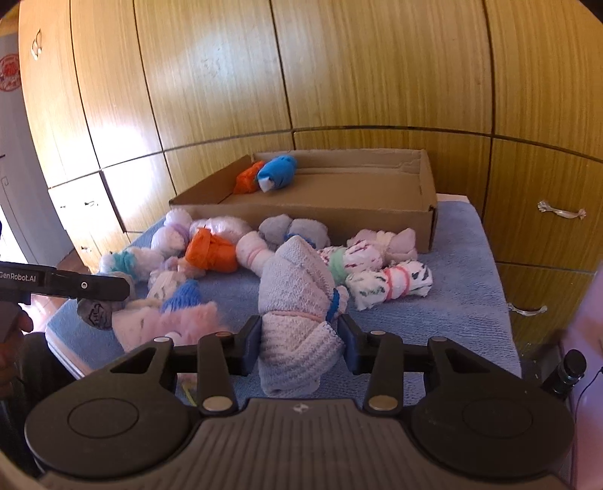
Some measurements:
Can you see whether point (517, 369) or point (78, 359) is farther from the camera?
Point (78, 359)
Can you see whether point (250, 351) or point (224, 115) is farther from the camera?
Point (224, 115)
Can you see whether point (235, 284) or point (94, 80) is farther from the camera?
Point (94, 80)
